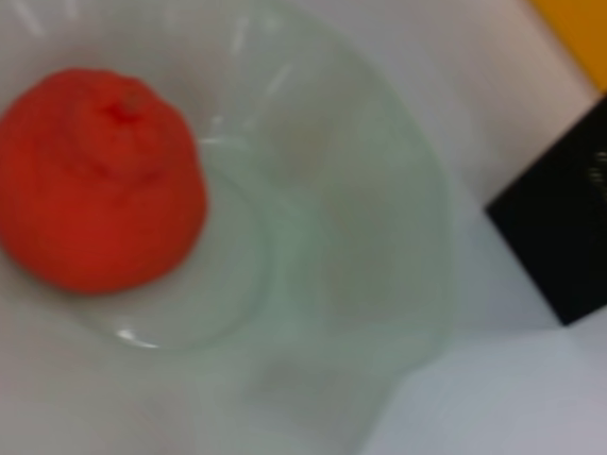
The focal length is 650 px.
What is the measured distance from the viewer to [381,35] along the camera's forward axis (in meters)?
0.38

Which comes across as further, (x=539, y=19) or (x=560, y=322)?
(x=539, y=19)

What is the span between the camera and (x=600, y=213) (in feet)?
0.89

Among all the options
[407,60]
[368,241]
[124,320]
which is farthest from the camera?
[407,60]

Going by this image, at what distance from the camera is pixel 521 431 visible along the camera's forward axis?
0.29 metres

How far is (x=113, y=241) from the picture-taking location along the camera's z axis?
0.705 feet

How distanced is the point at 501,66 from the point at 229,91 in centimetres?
19.4

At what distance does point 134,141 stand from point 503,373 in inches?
7.69

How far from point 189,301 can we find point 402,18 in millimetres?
230

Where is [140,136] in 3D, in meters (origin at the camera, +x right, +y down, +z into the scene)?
(-0.053, -0.029, 0.211)

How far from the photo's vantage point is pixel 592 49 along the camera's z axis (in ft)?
1.29

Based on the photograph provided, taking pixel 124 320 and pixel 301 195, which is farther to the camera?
pixel 301 195

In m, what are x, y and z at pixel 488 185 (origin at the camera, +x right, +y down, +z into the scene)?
(0.100, -0.023, 0.351)

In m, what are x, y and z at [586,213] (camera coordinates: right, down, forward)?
(0.120, -0.006, 0.277)

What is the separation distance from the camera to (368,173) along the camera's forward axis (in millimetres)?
309

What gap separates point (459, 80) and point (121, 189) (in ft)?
0.79

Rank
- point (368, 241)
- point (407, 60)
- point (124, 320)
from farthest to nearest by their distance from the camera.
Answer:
1. point (407, 60)
2. point (368, 241)
3. point (124, 320)

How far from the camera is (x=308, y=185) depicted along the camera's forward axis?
300mm

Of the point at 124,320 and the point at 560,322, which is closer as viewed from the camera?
the point at 124,320

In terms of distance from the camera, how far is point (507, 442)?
283mm

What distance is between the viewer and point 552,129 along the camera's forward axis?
386mm

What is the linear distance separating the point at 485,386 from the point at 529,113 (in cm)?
17.8

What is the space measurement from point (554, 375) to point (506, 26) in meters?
0.23
